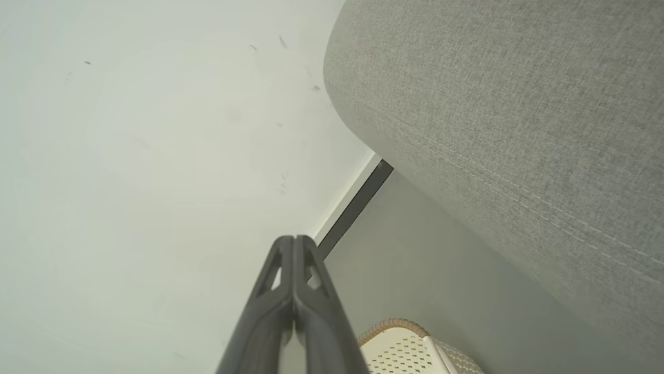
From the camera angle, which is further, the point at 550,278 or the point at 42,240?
the point at 42,240

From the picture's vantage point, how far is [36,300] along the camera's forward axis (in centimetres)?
64.6

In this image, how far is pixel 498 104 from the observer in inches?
7.85

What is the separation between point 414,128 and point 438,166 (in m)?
0.04

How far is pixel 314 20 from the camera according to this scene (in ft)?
1.93

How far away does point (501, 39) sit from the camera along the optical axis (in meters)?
0.21

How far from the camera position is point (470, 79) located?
0.22 meters

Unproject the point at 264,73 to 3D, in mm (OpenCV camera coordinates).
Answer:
(-116, -193, 599)

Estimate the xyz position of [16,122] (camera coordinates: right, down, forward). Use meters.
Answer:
(-0.512, -0.109, 0.511)

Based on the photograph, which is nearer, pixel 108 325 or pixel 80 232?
pixel 80 232

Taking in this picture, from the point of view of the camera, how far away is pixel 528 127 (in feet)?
0.59

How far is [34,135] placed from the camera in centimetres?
52.7

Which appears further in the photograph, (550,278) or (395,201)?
(395,201)

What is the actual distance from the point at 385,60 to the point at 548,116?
170 mm

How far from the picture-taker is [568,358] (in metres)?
0.39

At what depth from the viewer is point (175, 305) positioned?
29.87 inches

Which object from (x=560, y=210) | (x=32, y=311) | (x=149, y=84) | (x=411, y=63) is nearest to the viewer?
(x=560, y=210)

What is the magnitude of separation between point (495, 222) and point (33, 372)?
109.8 centimetres

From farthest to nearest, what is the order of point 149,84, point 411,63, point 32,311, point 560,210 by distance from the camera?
point 32,311
point 149,84
point 411,63
point 560,210

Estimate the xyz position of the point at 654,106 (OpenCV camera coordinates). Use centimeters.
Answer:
(12.2, -3.0, 13.4)

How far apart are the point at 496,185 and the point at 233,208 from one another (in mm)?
575

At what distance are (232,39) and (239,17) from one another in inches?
1.29

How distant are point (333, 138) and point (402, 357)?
42.1 centimetres
